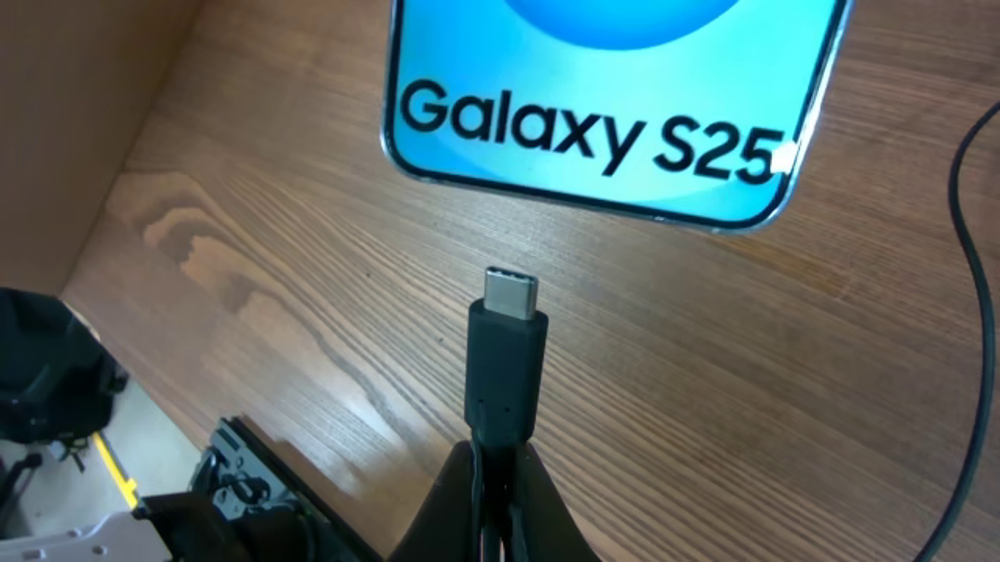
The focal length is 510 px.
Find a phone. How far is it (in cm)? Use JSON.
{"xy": [619, 106], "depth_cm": 8.0}
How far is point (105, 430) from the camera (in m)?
1.78
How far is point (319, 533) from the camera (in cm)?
42.3
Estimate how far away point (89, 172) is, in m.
0.66
